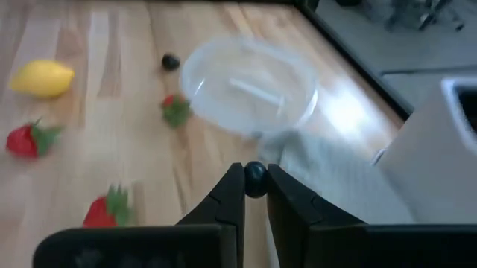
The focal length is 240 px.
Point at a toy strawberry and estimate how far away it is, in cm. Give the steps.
Location: (176, 105)
Edges: (164, 99), (186, 120)
Size in the image = √((186 - 164)² + (120 - 99)²) = 30 px
Actual size ≈ 3.6 cm
Distance = focal length × actual size / size in the image = 240 × 3.6 / 30 = 28.8 cm
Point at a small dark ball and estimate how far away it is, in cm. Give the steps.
Location: (256, 170)
Edges: (255, 161), (255, 197)
Size in the image = 197 - 161 = 36 px
Actual size ≈ 1.5 cm
Distance = focal length × actual size / size in the image = 240 × 1.5 / 36 = 10.0 cm
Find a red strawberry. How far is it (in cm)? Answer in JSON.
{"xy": [30, 140], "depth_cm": 22.7}
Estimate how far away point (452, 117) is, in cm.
17.6
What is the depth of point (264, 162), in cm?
25.3
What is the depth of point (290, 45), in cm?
47.6
